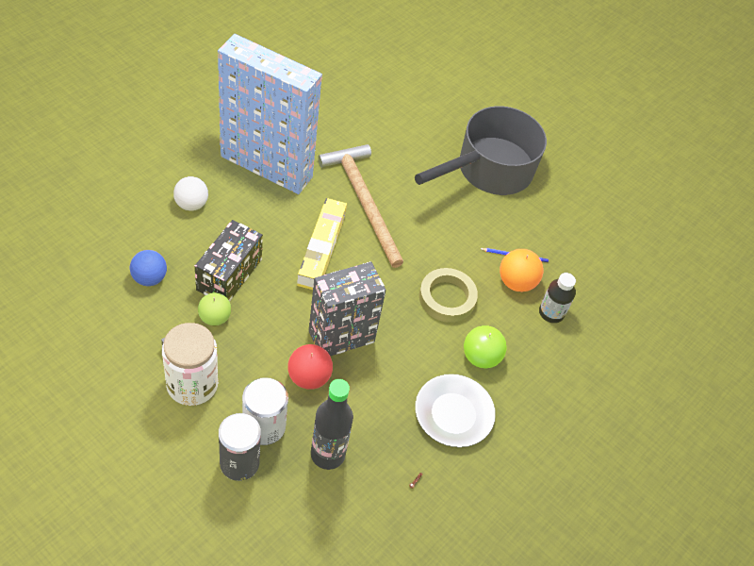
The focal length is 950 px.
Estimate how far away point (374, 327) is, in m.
1.721
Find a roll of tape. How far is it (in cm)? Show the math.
Location: (440, 309)
Opposite edges: (421, 286), (474, 303)
Apparent size = √((474 − 421)² + (303 − 286)²) = 56 px
Physical size ≈ 10.6 cm
Depth = focal length × physical size ÷ apparent size = 950 × 10.6 ÷ 56 = 179.8 cm
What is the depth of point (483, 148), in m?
2.082
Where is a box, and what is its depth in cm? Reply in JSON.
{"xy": [346, 308], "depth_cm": 162.5}
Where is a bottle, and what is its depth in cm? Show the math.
Location: (332, 427)
Opposite edges: (315, 421), (351, 427)
Apparent size = √((351 − 315)² + (427 − 421)²) = 36 px
Physical size ≈ 5.6 cm
Depth = focal length × physical size ÷ apparent size = 950 × 5.6 ÷ 36 = 147.8 cm
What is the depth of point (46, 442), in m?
1.582
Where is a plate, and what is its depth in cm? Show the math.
Location: (455, 410)
Opposite edges: (416, 410), (494, 410)
Apparent size = 494 − 416 = 78 px
Physical size ≈ 14.1 cm
Depth = focal length × physical size ÷ apparent size = 950 × 14.1 ÷ 78 = 171.7 cm
